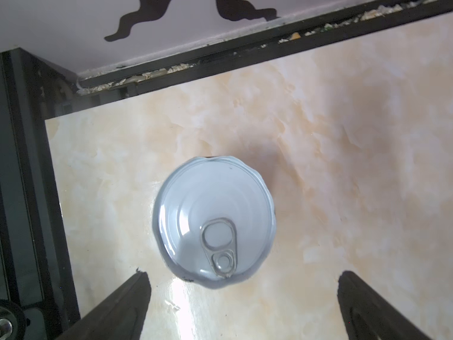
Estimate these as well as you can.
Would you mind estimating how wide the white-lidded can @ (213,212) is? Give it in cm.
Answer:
7.5cm
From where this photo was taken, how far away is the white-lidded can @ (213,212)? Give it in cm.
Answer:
12.2cm
